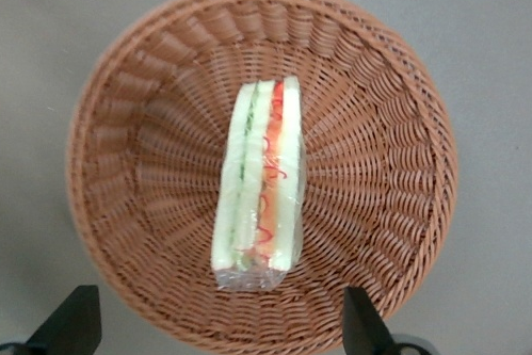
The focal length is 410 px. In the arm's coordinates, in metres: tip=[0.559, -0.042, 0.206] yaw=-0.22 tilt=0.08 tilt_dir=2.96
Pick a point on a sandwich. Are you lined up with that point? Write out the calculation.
Sandwich: pixel (261, 187)
Where the gripper would land: (246, 224)
Error right in the image ≈ 0.009 m
Error up in the image ≈ 0.019 m
Image right, in the arm's axes = (cos(yaw), sin(yaw)) = (cos(-0.22), sin(-0.22)) = (0.976, -0.218)
Image up, in the arm's axes = (-sin(yaw), cos(yaw)) = (0.218, 0.976)
Move = error right × image right + error up × image up = 0.009 × (0.976, -0.218) + 0.019 × (0.218, 0.976) = (0.013, 0.017) m
New position = tip + move = (0.559, -0.042) + (0.013, 0.017) = (0.572, -0.025) m
Distance to move = √(0.013² + 0.017²) = 0.021 m
Lined up (within 0.02 m)? 0.021 ≥ 0.02, so no
